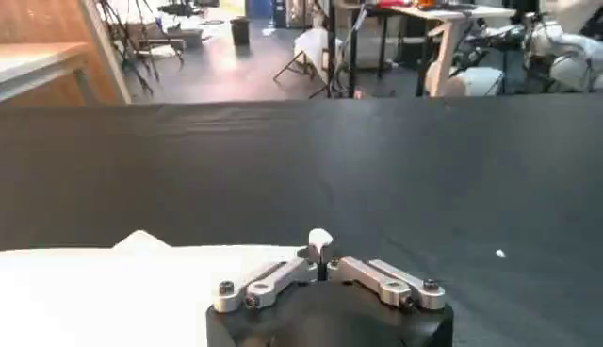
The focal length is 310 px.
Which of these is closer to the viewer: point (232, 143) or point (400, 254)?
Point (400, 254) is nearer the lens.

Which of these is closer to the viewer: point (461, 330) or point (191, 256)?
Point (461, 330) is nearer the lens.

Give me the depth of point (38, 274).
0.214 meters, roughly.

Any idea how far point (189, 281) is from the T-shirt seen at (113, 282)?
Just about 0.052 meters.

What's the spatial distance between point (191, 256) and point (232, 143)?
My estimate is 0.177 meters.

Report the depth value at point (494, 288).
Close to 0.196 meters.

Give me the range from the camera to the T-shirt seen at (113, 282).
Somewhere near 0.207 meters.

Looking at this photo, what's the depth of point (189, 281)?
Around 0.207 meters.

